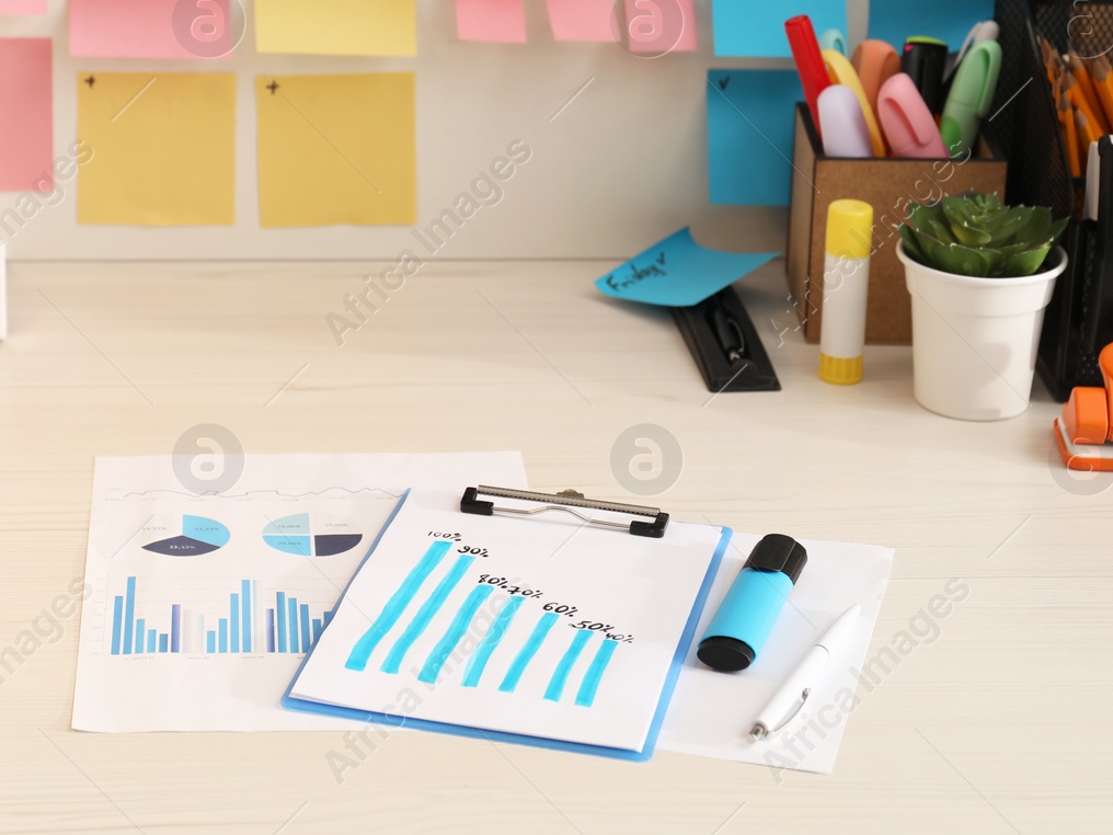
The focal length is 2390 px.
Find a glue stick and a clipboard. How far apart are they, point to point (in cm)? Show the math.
Glue stick: pixel (845, 292), depth ≈ 109.0 cm
Clipboard: pixel (527, 516), depth ≈ 96.3 cm
Offset in the image plane ≈ 17.4 cm
Depth offset = 109.0 - 96.3 = 12.7 cm
Straight-line distance = √(offset in the image plane² + depth offset²) = √(17.4² + 12.7²) = 21.5 cm
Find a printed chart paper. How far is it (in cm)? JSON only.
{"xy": [232, 578], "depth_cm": 92.2}
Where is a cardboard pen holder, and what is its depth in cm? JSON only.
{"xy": [886, 218], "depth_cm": 113.0}
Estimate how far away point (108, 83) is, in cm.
121.3
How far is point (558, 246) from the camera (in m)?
1.246
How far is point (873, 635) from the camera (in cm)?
88.9
